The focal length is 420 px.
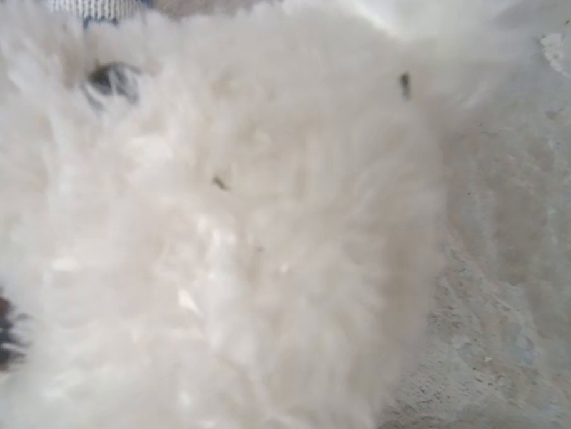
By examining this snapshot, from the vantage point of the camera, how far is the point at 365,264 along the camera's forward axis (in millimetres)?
71

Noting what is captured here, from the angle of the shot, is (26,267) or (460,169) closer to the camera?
(26,267)

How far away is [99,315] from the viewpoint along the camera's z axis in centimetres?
6.0

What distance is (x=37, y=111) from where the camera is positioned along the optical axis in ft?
0.223

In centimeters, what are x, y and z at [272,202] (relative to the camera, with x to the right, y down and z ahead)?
(-0.3, -0.1, 6.7)

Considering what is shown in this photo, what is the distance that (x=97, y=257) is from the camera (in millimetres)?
62

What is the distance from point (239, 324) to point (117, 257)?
0.021m

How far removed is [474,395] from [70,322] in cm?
15.1

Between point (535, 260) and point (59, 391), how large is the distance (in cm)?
18.0

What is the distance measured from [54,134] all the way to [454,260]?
0.538 ft

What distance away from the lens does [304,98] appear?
0.076 metres

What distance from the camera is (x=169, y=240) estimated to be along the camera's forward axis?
0.063 meters

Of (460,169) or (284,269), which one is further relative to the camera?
(460,169)

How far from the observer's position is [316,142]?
0.239 feet

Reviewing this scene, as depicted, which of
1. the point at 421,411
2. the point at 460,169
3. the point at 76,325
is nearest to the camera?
the point at 76,325

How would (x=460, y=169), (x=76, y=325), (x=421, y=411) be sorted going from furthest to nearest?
(x=460, y=169)
(x=421, y=411)
(x=76, y=325)

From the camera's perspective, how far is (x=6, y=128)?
0.219 feet

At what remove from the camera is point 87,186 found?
0.064 m

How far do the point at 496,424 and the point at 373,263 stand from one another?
0.396ft

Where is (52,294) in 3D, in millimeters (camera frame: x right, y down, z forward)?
(-37, 12, 61)

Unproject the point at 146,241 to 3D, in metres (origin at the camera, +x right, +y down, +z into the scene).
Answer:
(-0.022, 0.004, 0.063)
